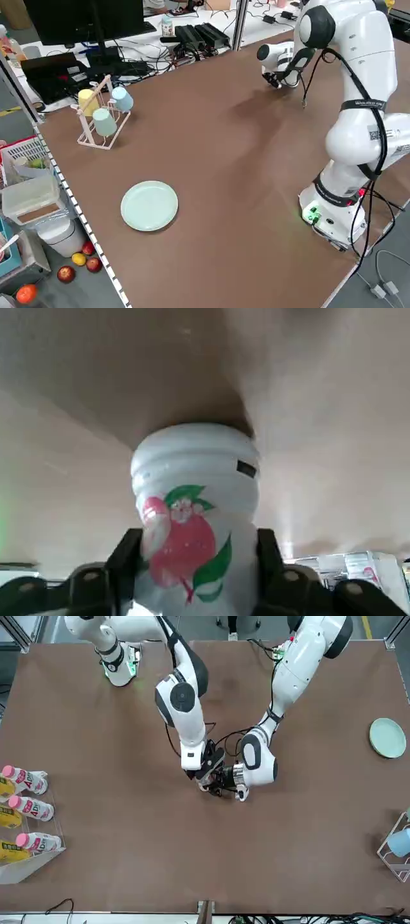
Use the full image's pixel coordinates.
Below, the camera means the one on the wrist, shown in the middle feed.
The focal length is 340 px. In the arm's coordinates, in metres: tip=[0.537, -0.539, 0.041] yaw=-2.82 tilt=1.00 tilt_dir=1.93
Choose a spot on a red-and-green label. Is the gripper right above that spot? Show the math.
Red-and-green label: pixel (191, 538)
Spot straight below the gripper: (198, 449)
Error right in the picture ≈ -0.001 m
Error up in the picture ≈ 0.036 m (measured in the arm's xy plane; from this camera angle, the point appears below the landing spot)
Picture right, in the arm's axes = (cos(yaw), sin(yaw)) = (cos(-2.82), sin(-2.82)) = (-0.949, -0.316)
Picture up, in the arm's axes = (-sin(yaw), cos(yaw)) = (0.316, -0.949)
Move = error right * picture right + error up * picture up = -0.001 * (-0.949, -0.316) + 0.036 * (0.316, -0.949) = (0.012, -0.034) m
Target = tip + move = (0.537, -0.539) + (0.012, -0.034) = (0.549, -0.573) m
Length of the move = sqrt(0.012^2 + (-0.034)^2) = 0.036 m
Lined up (within 0.02 m)? 0.036 >= 0.02, so no
